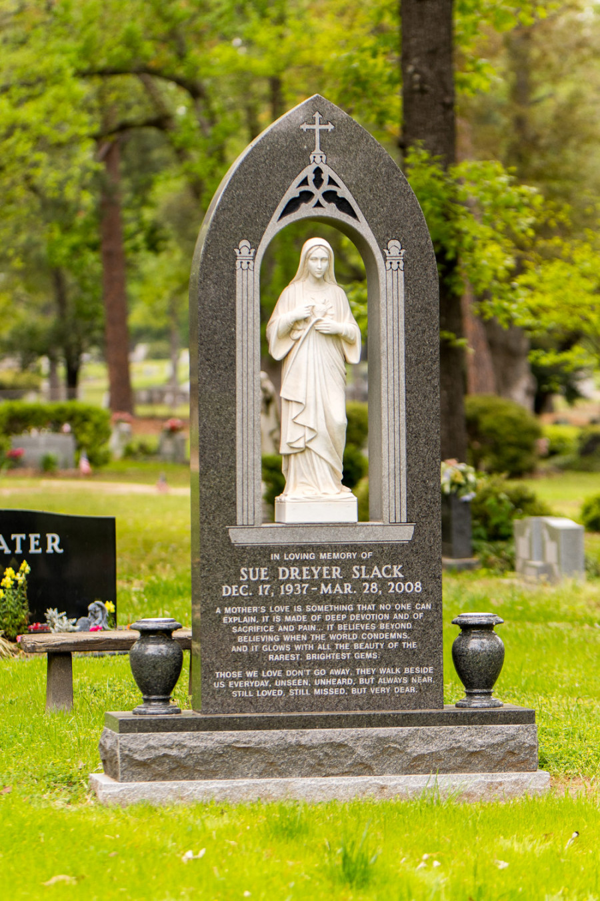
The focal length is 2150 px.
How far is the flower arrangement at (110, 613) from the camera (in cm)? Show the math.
Edges: (109, 600), (113, 628)
Actual size ~ 23.6 cm
Apparent size = sqrt((113 - 109)**2 + (628 - 600)**2) = 28 px
Depth = focal length * actual size / apparent size = 2150 * 23.6 / 28 = 1812.1 cm
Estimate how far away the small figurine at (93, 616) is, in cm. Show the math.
Edges: (74, 628), (110, 628)
Actual size ~ 29.9 cm
Apparent size = 110 - 74 = 36 px
Depth = focal length * actual size / apparent size = 2150 * 29.9 / 36 = 1785.7 cm
